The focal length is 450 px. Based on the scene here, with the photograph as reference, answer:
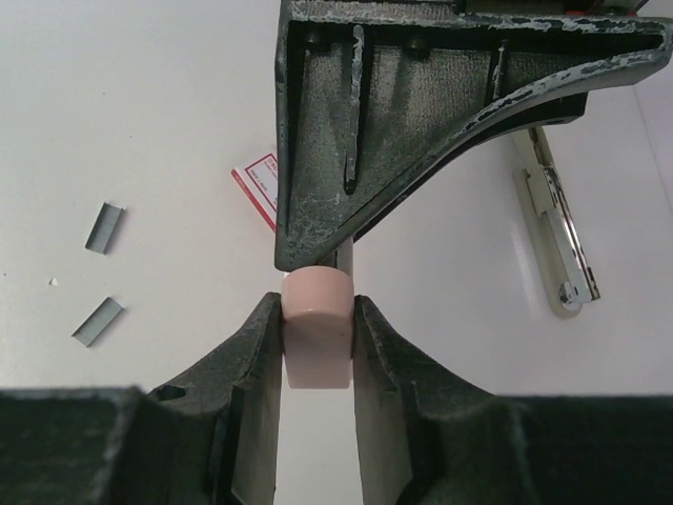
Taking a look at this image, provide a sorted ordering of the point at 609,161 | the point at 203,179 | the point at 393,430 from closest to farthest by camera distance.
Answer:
the point at 393,430 → the point at 203,179 → the point at 609,161

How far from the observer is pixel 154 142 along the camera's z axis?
0.337 metres

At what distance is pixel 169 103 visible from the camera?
347 millimetres

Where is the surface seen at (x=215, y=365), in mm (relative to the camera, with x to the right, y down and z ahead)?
(-24, 22, 88)

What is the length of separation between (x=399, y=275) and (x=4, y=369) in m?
0.292

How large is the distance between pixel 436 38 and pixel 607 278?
0.440 meters

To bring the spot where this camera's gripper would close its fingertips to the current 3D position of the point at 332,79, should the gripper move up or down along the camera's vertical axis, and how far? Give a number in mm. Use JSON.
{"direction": "up", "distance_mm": 70}

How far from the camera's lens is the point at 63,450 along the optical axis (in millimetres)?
31

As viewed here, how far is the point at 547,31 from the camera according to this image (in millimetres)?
115

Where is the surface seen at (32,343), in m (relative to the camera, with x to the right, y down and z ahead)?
(-0.199, 0.059, 0.287)

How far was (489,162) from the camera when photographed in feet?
1.468

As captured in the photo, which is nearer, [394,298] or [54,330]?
[54,330]

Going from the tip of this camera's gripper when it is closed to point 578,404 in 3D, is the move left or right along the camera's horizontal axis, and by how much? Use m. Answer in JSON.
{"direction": "right", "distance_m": 0.024}

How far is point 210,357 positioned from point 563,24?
0.116 meters

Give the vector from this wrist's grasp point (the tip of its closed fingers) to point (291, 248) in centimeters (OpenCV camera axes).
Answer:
(-0.9, -1.8, 0.1)

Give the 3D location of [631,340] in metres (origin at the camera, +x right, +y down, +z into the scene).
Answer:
(0.305, 0.091, 0.472)

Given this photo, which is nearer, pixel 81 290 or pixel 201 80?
pixel 81 290

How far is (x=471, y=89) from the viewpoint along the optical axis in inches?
5.08

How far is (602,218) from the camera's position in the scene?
0.489 m

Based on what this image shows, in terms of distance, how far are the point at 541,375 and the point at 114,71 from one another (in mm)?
447

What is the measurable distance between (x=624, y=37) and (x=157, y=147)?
0.307m

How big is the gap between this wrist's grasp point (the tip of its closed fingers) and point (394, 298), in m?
0.243

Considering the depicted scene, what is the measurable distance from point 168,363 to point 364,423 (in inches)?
9.59

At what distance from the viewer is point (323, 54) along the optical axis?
137 millimetres

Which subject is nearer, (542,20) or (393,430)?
(393,430)

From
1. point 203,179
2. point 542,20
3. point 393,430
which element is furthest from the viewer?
point 203,179

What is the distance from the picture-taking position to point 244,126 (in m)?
0.365
